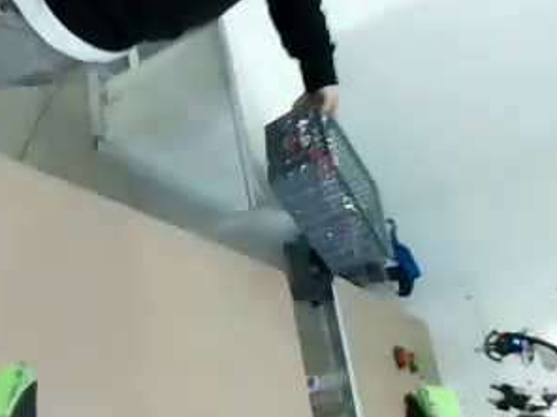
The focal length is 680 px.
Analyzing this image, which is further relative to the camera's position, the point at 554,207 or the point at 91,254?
the point at 554,207

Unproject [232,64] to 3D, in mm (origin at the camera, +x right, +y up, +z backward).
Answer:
(-151, 492, -2293)

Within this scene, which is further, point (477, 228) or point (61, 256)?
point (477, 228)

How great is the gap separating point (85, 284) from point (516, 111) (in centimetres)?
207.7

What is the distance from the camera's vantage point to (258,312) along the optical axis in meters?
1.135

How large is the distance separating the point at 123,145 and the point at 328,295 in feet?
3.496

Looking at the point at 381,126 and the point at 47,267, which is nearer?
the point at 47,267

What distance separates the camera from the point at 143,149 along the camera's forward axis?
249.0cm

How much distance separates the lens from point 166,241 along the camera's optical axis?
0.957 m

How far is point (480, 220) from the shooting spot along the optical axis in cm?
280.0

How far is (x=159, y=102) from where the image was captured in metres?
2.401

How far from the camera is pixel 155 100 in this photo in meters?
2.406

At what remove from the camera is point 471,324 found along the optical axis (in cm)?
271.9

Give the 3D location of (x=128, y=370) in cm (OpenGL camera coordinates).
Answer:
(-17.6, -19.5, -78.5)

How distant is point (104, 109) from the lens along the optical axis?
98.51 inches

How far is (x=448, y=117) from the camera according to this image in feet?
8.142

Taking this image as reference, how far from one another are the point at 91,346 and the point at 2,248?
0.512 feet

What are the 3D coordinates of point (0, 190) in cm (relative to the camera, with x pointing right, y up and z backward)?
(-29.8, 2.0, -69.2)

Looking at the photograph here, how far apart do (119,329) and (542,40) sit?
1.897 m

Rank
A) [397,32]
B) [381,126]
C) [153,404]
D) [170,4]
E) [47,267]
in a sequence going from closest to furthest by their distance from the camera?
[47,267] → [153,404] → [170,4] → [397,32] → [381,126]

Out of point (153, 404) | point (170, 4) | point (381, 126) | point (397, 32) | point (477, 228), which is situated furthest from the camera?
point (477, 228)

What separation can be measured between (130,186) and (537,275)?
65.05 inches

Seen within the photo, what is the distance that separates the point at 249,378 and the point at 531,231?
6.536 ft
